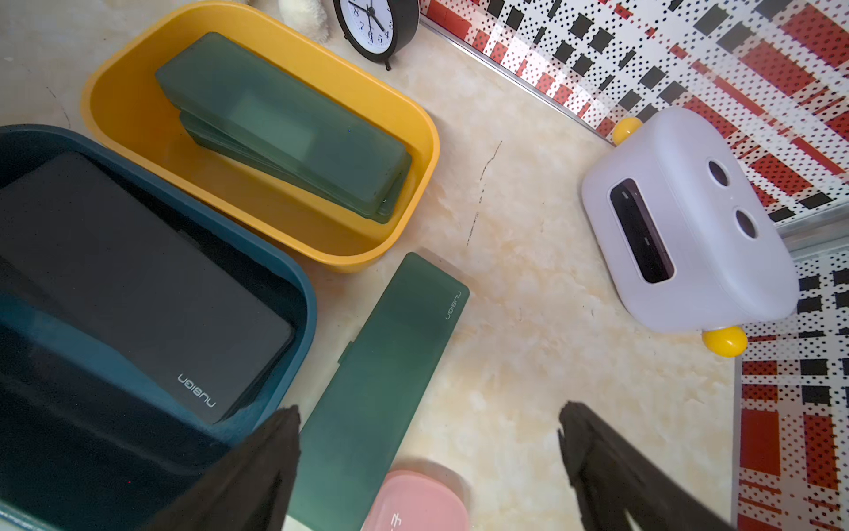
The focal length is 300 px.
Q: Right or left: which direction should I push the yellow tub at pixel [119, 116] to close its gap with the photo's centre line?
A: Right
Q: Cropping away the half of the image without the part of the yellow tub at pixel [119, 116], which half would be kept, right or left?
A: Left
